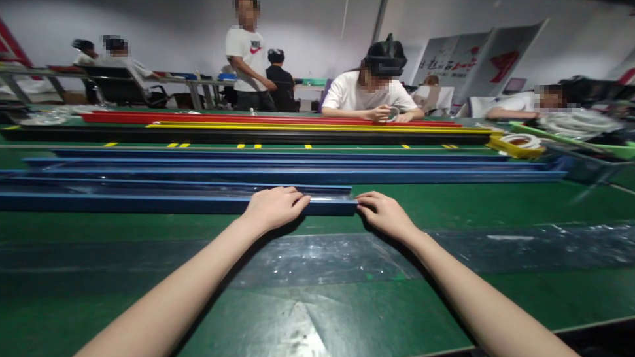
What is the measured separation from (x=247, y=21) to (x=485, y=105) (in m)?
2.373

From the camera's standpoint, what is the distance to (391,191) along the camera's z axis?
1.644 feet

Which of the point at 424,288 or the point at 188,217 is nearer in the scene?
the point at 424,288

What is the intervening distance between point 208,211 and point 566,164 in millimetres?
992

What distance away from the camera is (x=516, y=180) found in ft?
1.916

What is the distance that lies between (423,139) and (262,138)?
66.6 centimetres

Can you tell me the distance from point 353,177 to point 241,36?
2102 mm

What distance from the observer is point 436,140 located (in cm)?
89.0

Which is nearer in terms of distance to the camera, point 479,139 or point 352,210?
point 352,210

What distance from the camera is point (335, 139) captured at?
779mm

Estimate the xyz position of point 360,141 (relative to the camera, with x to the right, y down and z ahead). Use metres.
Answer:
(0.168, -0.196, 0.798)

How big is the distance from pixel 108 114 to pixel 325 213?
3.694 ft

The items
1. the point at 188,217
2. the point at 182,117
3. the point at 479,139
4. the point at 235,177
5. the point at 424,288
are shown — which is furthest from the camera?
the point at 479,139

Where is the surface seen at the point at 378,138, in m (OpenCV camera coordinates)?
(0.245, -0.213, 0.815)

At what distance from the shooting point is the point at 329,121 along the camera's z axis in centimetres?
92.0

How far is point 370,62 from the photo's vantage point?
917 millimetres

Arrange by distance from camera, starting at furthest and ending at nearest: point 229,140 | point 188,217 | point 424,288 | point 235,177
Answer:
1. point 229,140
2. point 235,177
3. point 188,217
4. point 424,288

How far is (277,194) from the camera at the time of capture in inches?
13.42

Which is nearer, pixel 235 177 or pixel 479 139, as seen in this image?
pixel 235 177

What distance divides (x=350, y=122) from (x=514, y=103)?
4.946 feet

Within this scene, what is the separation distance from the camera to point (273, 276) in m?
0.286

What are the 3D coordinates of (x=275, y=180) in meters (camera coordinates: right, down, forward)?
(-0.092, 0.004, 0.461)

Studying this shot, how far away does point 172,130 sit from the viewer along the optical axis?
721 millimetres
